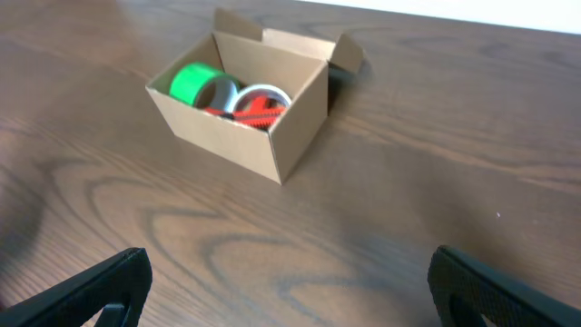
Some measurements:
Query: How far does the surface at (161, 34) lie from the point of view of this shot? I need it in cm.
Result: 64
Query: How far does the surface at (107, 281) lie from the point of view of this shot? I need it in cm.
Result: 7
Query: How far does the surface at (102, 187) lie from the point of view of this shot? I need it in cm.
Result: 41
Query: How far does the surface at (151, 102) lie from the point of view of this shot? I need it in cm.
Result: 51
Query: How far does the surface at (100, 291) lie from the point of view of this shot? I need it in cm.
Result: 7
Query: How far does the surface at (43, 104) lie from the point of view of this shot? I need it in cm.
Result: 54
